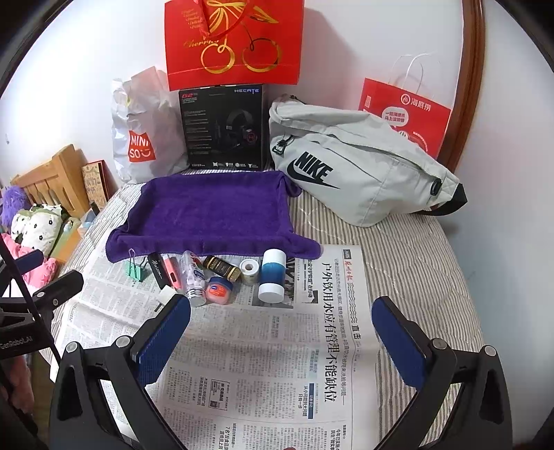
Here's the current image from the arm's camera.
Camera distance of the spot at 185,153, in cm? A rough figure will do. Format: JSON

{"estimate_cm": 52}

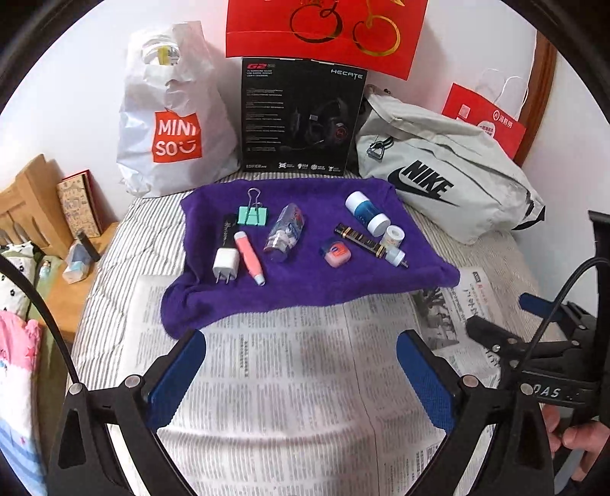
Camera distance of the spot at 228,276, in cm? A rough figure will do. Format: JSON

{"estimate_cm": 27}

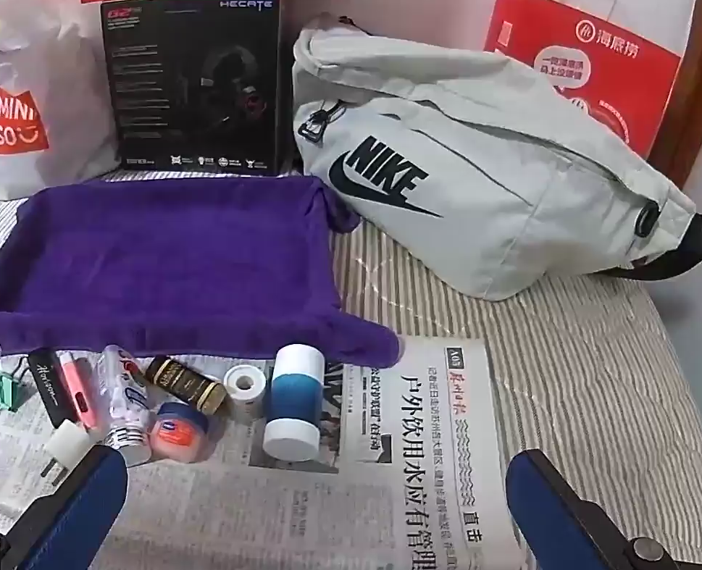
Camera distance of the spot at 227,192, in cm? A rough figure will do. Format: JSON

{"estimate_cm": 46}

